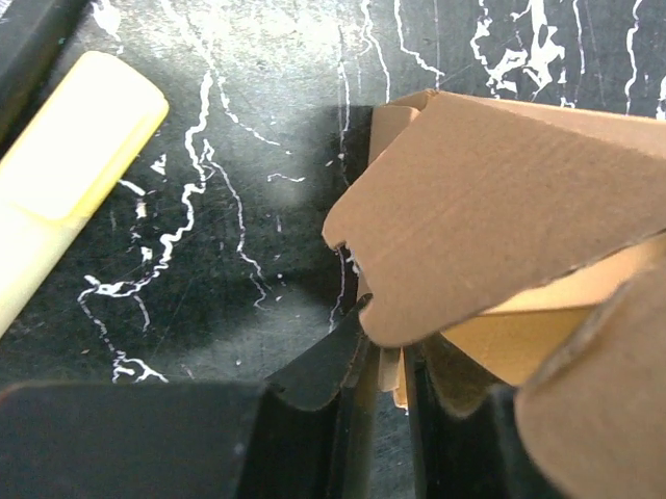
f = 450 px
Input: As seen in the picture, which way should the gripper move horizontally to close the gap between itself and the pale yellow stick located at <47, 198>?
Output: left
Input: Image-frame direction for moving the paper box located at <526, 198> into line with the gripper: left or right?
Output: left
Input: The paper box located at <526, 198> doesn't move. Which way, right or left, does the black marker located at <5, 42> need to travel in the image to reach it?
Output: right
Input: Which direction on screen, down or up, brings the paper box located at <526, 198> to the black marker located at <5, 42>?
Output: up
